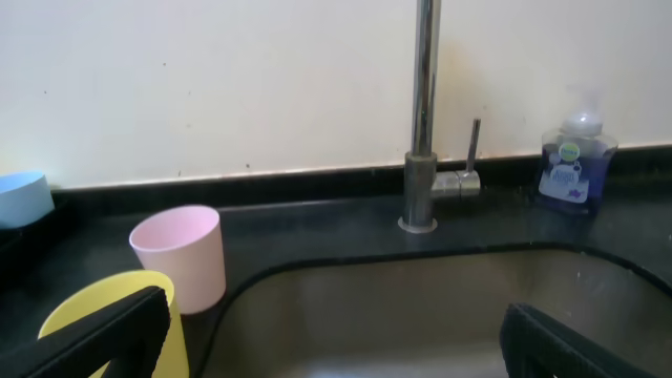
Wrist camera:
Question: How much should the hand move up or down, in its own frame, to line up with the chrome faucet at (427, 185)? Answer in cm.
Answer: The gripper should go 11.3 cm down.

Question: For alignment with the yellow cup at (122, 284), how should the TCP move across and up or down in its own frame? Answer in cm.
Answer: Move the gripper 15.9 cm left and 10.2 cm down.

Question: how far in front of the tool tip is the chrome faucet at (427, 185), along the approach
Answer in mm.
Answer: Still 302 mm.

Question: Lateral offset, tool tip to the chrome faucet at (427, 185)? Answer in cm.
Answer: About 10.7 cm right.

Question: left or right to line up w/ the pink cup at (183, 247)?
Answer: For the pink cup at (183, 247), it's left.

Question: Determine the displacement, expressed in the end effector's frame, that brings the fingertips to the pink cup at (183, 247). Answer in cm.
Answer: In gripper coordinates, the offset from the fingertips to the pink cup at (183, 247) is 13.0 cm left, 10.0 cm down and 15.9 cm forward.

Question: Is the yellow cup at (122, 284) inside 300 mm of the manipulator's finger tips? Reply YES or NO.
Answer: YES

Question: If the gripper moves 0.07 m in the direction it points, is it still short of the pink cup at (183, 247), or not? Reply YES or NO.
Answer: YES

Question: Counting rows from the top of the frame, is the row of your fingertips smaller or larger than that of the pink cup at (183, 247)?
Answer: The row number is larger for the fingertips.

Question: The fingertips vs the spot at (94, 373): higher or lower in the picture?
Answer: In the picture, the fingertips appear higher than the spot at (94, 373).

